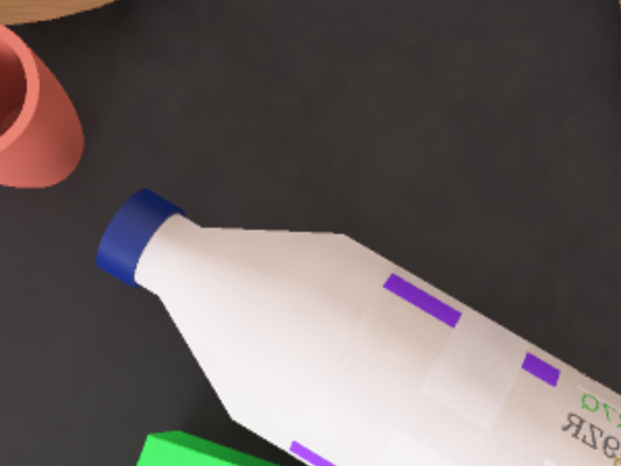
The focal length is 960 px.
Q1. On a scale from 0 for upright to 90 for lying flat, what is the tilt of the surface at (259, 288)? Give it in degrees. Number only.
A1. 61

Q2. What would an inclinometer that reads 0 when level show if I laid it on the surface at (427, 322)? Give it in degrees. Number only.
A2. 39

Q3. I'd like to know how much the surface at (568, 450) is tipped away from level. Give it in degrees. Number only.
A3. 16

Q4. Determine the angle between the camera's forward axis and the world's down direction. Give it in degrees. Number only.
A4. 11

